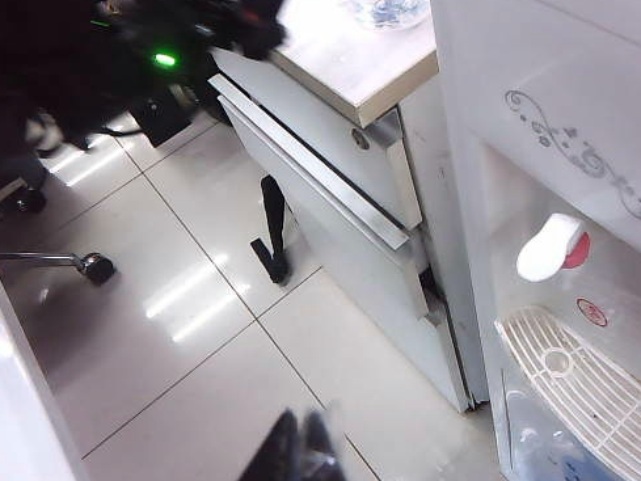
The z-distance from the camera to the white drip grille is 43.2cm.
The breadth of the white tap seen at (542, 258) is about 1.8cm.
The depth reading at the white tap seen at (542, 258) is 29.3cm.
